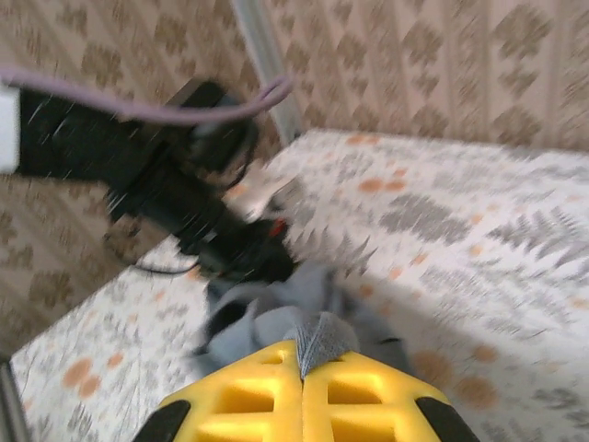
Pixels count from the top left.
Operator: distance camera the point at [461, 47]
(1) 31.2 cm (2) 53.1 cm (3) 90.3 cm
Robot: 2
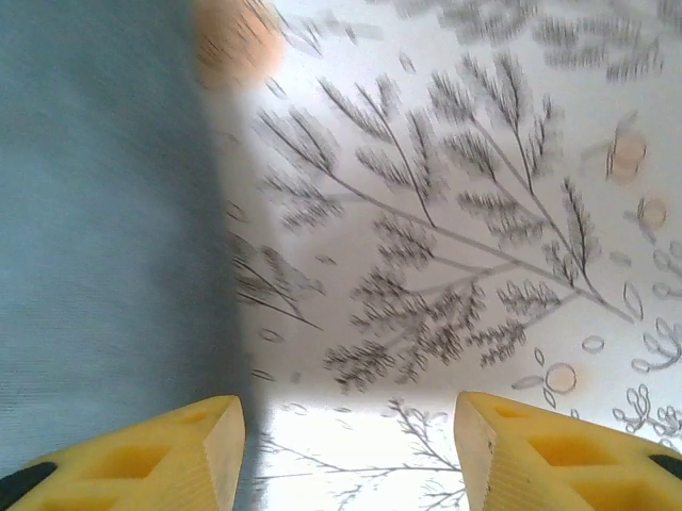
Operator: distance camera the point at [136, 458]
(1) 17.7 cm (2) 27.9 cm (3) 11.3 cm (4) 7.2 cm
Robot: 4
